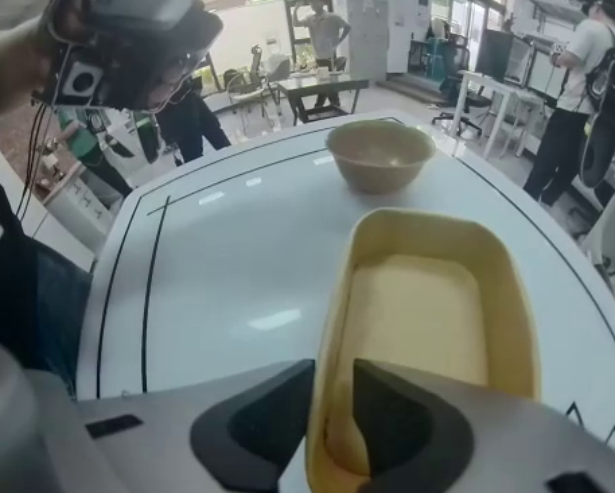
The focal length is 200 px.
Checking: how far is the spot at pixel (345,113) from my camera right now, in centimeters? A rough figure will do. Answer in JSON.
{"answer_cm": 156}
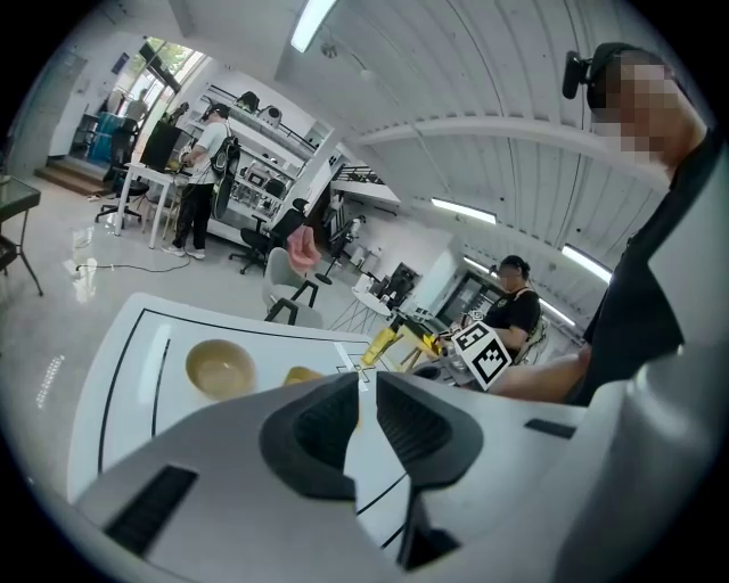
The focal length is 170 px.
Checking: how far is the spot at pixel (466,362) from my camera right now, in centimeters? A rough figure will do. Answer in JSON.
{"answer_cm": 21}
